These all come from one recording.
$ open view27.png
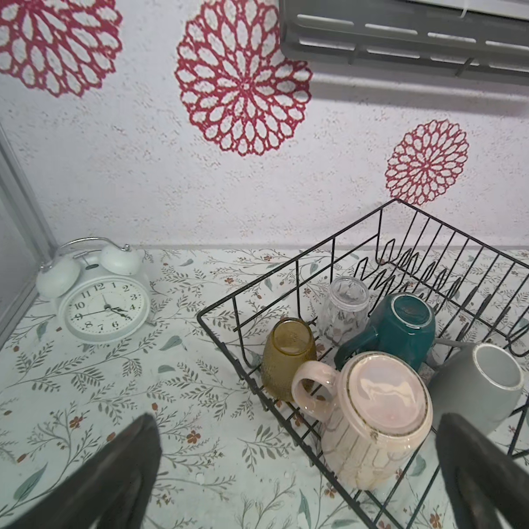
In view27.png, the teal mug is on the right.
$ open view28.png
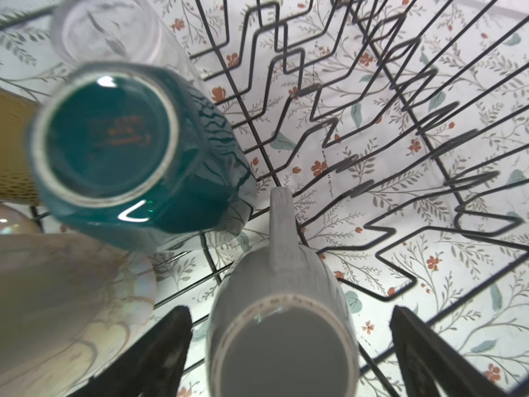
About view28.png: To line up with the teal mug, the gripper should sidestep left.
